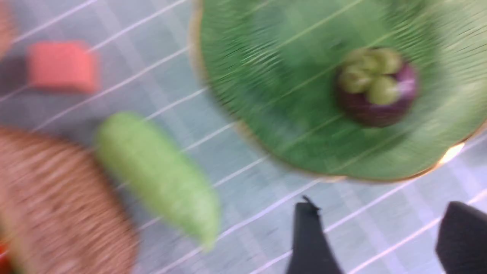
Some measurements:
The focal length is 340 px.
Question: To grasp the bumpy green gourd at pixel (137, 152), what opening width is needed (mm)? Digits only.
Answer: 49

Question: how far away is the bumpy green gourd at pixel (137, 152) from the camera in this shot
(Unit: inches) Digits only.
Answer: 10

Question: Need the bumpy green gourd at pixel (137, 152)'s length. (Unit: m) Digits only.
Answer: 0.12

